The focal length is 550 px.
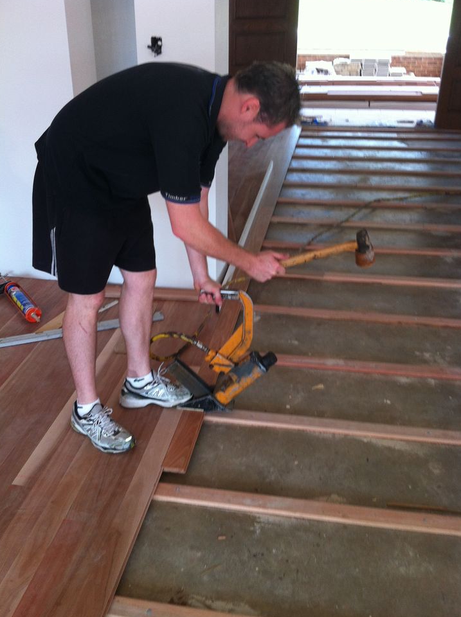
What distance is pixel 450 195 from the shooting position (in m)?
4.14

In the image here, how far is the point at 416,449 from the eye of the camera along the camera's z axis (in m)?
1.88

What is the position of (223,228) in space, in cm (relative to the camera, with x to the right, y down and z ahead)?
(-4, -45, 309)

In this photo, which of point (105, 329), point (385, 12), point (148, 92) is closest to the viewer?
point (148, 92)

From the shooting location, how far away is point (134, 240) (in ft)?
5.93

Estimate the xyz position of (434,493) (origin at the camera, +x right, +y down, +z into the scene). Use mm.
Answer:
(635, 578, 1716)

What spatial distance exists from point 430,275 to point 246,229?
3.86ft

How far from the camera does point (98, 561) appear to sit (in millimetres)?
1443

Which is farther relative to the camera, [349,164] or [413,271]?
[349,164]

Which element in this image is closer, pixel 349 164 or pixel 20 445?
pixel 20 445

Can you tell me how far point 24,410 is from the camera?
204 centimetres

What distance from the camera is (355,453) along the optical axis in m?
1.86

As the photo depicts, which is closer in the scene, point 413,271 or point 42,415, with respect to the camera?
point 42,415

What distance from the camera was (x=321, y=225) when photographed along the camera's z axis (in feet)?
12.1

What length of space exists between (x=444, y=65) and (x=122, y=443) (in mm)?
6122

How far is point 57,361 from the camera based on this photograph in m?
2.34

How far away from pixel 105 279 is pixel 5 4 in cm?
165

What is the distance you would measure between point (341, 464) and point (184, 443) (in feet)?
1.73

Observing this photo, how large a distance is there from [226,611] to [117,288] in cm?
198

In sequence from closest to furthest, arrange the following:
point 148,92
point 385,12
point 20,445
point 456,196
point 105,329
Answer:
point 148,92, point 20,445, point 105,329, point 456,196, point 385,12

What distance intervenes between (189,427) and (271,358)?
0.39 metres

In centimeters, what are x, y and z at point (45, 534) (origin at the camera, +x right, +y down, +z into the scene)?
(-51, 62, 152)

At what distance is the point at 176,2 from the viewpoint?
8.03ft
